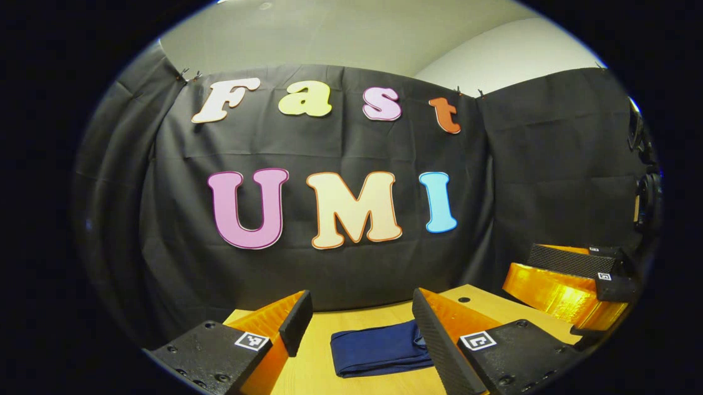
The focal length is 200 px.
I want to know how far the black cloth wall at pixel (340, 260) is from the camera.
A) 0.320 m B) 0.666 m
B) 0.666 m
Length of the straight line joining the black cloth wall at pixel (340, 260) and the dark blue jeans at pixel (378, 352)?
A) 0.769 m B) 0.377 m
B) 0.377 m
distance from camera to point (378, 245)?
A) 0.484 m B) 0.335 m C) 1.012 m D) 0.700 m
D) 0.700 m
Tell me the distance from the viewpoint to the dark blue jeans at pixel (378, 352).
A) 0.685 m B) 0.385 m
B) 0.385 m
